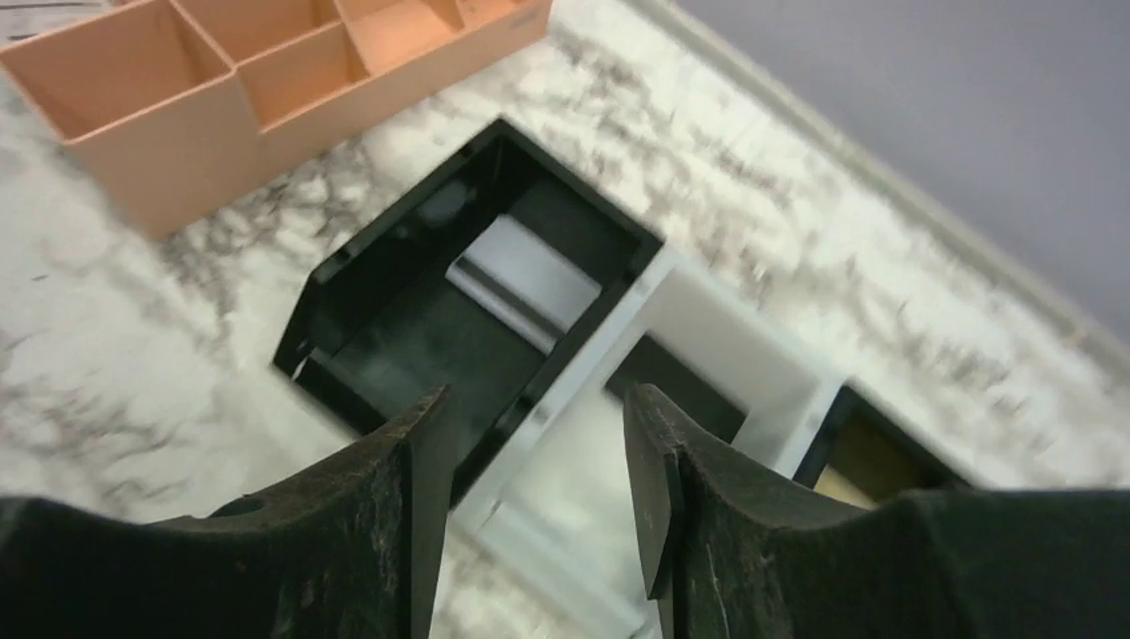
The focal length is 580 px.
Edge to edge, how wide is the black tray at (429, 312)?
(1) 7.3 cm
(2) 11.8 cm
2
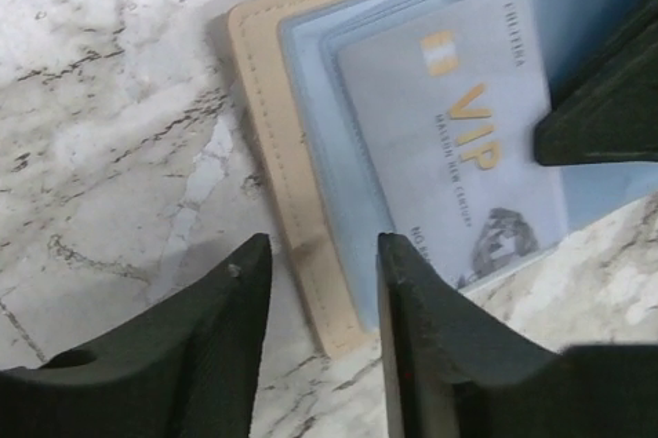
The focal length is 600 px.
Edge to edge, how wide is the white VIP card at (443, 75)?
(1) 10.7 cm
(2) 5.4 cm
2
